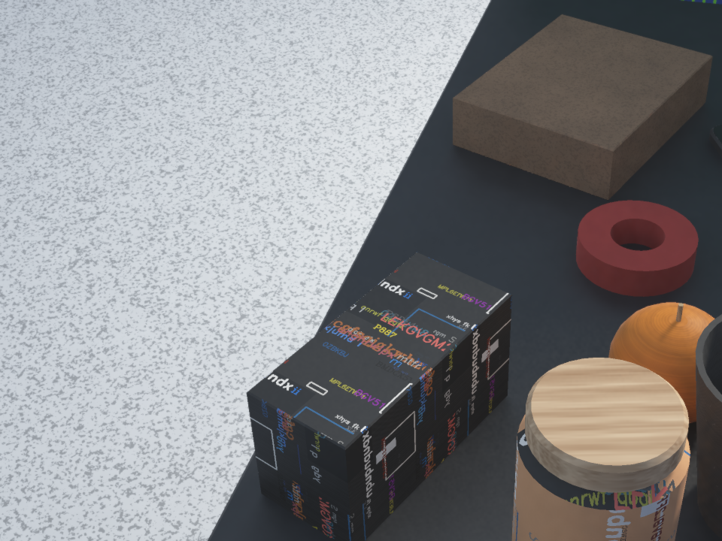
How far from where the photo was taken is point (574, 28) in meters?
0.865

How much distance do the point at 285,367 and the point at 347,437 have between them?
5.4cm

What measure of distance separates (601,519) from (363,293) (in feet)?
0.904

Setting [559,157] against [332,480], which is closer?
[332,480]

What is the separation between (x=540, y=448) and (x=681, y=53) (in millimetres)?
462

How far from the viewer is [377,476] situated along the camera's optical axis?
541 millimetres

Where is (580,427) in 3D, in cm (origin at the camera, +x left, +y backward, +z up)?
(-8.5, -45.6, -6.1)

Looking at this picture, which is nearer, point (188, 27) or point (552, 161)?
point (552, 161)

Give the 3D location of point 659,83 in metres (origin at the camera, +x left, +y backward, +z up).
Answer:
(-0.203, -0.798, 0.127)

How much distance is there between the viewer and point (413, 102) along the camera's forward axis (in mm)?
2172

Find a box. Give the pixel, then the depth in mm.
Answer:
(380, 397), 530 mm

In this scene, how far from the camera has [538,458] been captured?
460mm

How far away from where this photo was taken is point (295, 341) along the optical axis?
1672 millimetres

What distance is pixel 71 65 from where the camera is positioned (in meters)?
2.344

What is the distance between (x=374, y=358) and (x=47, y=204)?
1.521m

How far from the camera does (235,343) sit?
1.676m

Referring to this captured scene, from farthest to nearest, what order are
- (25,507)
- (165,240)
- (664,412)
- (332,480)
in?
(165,240), (25,507), (332,480), (664,412)

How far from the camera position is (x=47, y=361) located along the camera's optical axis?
65.47 inches
